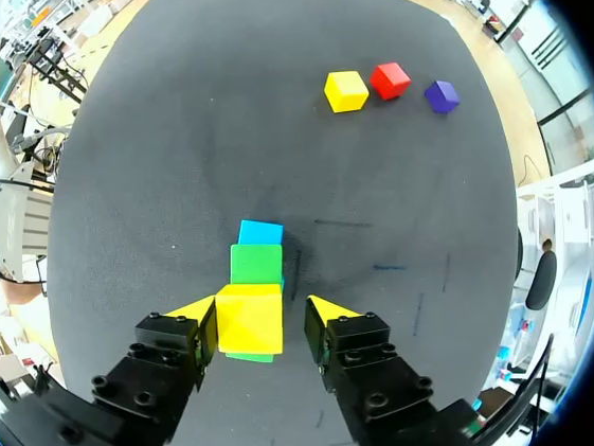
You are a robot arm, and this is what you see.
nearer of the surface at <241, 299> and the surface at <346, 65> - the surface at <241, 299>
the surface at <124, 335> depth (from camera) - 6 inches
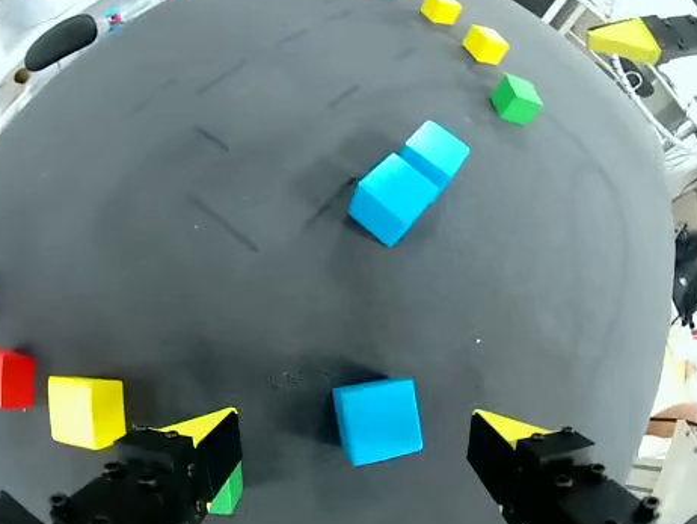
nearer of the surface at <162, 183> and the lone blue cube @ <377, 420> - the lone blue cube @ <377, 420>
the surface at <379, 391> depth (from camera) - 4 inches
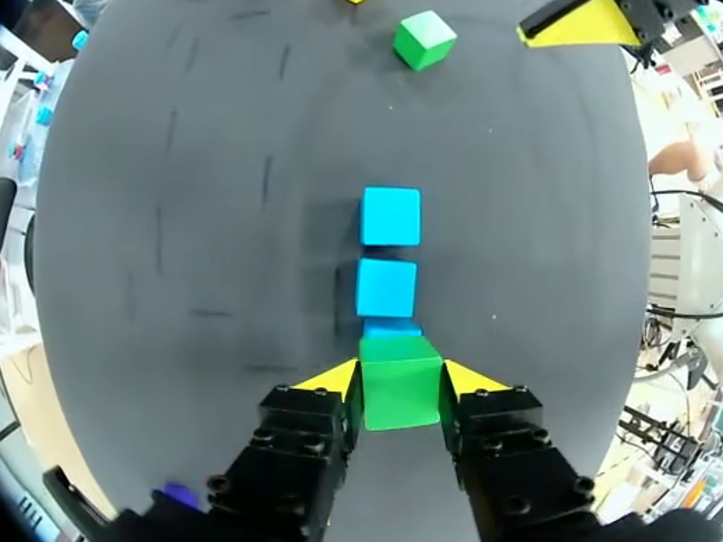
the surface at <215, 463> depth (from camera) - 7 inches
